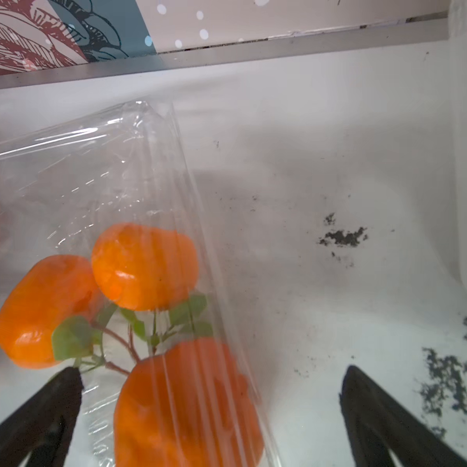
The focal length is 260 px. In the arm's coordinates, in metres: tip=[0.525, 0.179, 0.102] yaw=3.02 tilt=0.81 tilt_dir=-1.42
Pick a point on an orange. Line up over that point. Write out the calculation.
Orange: pixel (143, 260)
Where the gripper would land: (245, 353)
Offset right in the picture ≈ -0.044 m
Offset up in the picture ≈ 0.047 m
Picture right, in the arm's axes = (cos(yaw), sin(yaw)) = (cos(3.02), sin(3.02)) = (-0.993, 0.121)
Picture up, in the arm's axes = (-sin(yaw), cos(yaw)) = (-0.121, -0.993)
Move = offset right × picture right + offset up × picture up = -0.044 × (-0.993, 0.121) + 0.047 × (-0.121, -0.993) = (0.038, -0.052) m
New position = tip + move = (0.525, 0.179) + (0.038, -0.052) = (0.563, 0.127) m
Length of the move = √(0.038² + (-0.052)²) = 0.064 m
Already lined up (within 0.02 m)? 0.064 ≥ 0.02, so no
